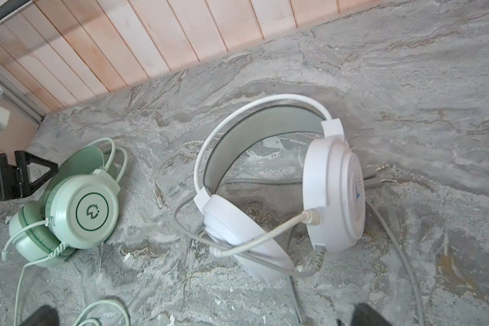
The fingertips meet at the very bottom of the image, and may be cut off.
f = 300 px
end effector approach offset of the mint-green headset near (41, 245):
0.275 meters
the mint-green headset near (41, 245) side-to-side offset from the gripper axis:
0.232 meters left
